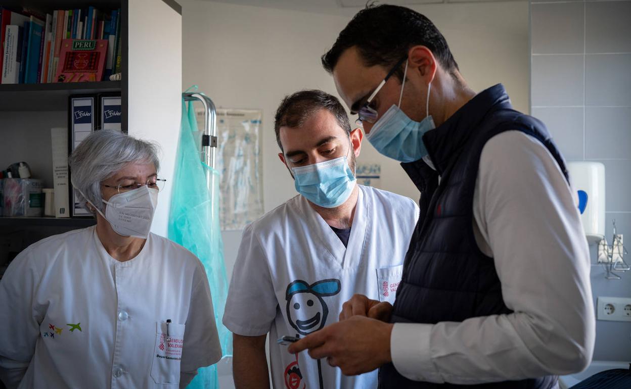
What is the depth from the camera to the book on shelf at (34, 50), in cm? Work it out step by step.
Edges: (36, 18), (30, 83)
Real size across the line of sight ≈ 24.4 cm
Size in the image = √((36 − 30)² + (83 − 18)²) = 65 px
Focal length ≈ 490 px
Distance from the camera = focal length × real size / size in the image = 490 × 24.4 / 65 = 183.9 cm
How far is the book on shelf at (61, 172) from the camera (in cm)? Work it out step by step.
Edges: (59, 127), (62, 217)
Real size across the line of sight ≈ 33.3 cm
Size in the image = √((62 − 59)² + (217 − 127)²) = 90 px
Distance from the camera = focal length × real size / size in the image = 490 × 33.3 / 90 = 181.3 cm
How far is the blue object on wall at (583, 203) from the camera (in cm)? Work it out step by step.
Edges: (581, 190), (582, 214)
Real size across the line of sight ≈ 11.4 cm
Size in the image = √((582 − 581)² + (214 − 190)²) = 24 px
Distance from the camera = focal length × real size / size in the image = 490 × 11.4 / 24 = 232.8 cm
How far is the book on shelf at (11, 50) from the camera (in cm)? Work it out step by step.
Edges: (14, 25), (8, 83)
Real size across the line of sight ≈ 22.0 cm
Size in the image = √((14 − 8)² + (83 − 25)²) = 58 px
Distance from the camera = focal length × real size / size in the image = 490 × 22.0 / 58 = 185.9 cm
